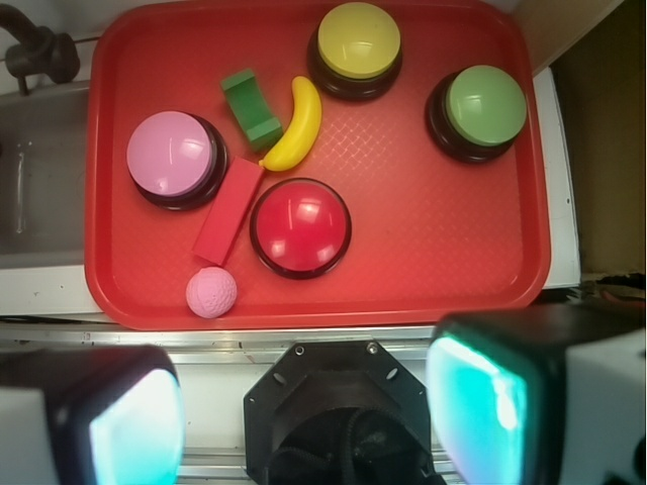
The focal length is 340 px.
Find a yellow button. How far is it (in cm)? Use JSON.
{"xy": [359, 42], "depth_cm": 26.6}
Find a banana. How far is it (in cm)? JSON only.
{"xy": [295, 125], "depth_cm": 27.7}
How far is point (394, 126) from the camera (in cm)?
29.9
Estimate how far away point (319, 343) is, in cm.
27.1
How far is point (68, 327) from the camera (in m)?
0.286
